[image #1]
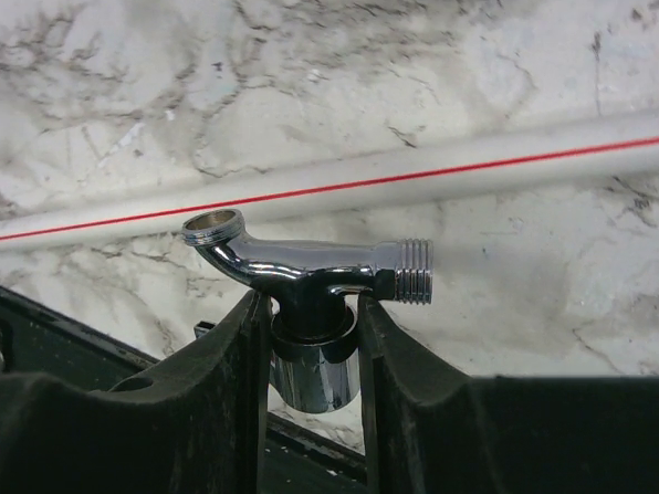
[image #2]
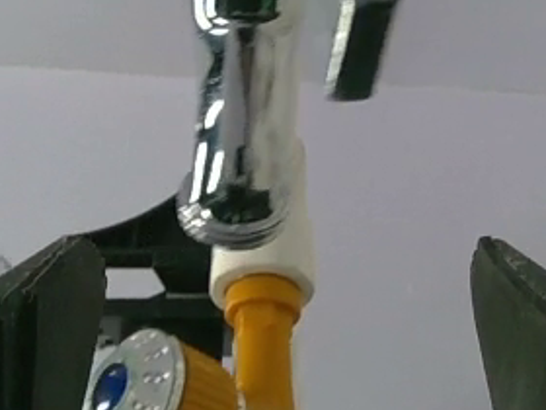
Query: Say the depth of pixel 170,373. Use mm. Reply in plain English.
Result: 208 millimetres, roughly.
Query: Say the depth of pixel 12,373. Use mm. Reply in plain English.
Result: It's roughly 109 millimetres from the lens.
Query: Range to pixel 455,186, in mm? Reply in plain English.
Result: The depth is 835 millimetres.
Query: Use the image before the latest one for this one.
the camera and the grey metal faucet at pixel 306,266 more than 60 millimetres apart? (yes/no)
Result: Yes.
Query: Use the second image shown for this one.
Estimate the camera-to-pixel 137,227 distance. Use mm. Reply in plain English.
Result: Roughly 397 millimetres.
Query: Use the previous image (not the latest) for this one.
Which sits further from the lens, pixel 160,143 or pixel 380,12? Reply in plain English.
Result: Pixel 160,143, by depth.
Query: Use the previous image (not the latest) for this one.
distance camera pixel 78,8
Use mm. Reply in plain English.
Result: About 282 millimetres from the camera.
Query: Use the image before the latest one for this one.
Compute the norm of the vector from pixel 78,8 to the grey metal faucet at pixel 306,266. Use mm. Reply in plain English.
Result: The distance is about 276 millimetres.
